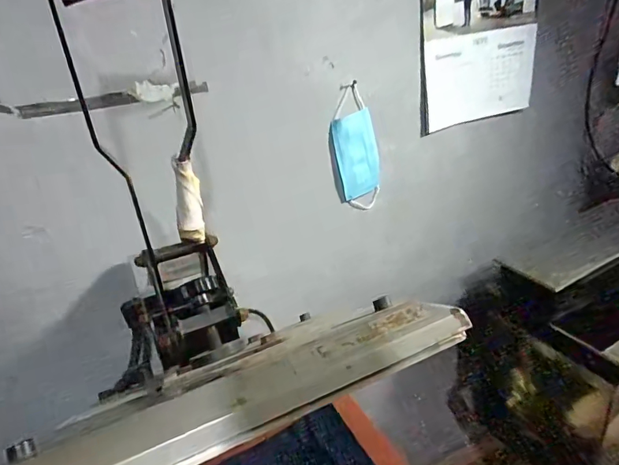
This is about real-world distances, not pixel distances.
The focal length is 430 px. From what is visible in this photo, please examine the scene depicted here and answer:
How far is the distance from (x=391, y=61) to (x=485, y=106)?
283 mm

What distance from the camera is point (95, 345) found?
0.795 metres

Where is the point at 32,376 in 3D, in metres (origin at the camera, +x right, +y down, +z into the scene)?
(-0.471, 0.245, 0.732)

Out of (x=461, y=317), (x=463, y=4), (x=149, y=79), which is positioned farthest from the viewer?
(x=463, y=4)

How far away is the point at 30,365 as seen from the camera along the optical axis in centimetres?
73.2

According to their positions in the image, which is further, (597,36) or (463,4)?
(597,36)

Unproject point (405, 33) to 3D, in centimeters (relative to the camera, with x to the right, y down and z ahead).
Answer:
(19.3, -39.8, 86.5)

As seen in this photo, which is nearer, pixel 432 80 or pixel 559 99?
pixel 432 80

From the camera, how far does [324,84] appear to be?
0.842 meters

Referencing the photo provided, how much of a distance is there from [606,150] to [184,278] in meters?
1.173

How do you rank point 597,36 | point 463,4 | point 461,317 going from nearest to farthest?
point 461,317, point 463,4, point 597,36

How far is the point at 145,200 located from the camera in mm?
755

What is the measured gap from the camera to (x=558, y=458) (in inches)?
41.61

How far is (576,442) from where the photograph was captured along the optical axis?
3.281ft

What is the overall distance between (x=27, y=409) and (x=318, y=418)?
493 millimetres

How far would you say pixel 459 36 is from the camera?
0.912 meters

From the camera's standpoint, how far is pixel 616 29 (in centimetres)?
123.3

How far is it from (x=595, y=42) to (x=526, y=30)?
202 millimetres

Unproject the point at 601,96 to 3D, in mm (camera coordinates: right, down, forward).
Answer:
(854, -397, 1257)

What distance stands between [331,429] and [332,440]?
0.64 inches

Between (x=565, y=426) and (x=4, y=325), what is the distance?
3.888 ft

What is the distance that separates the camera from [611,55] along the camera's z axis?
1.201m

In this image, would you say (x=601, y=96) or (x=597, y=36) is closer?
(x=597, y=36)
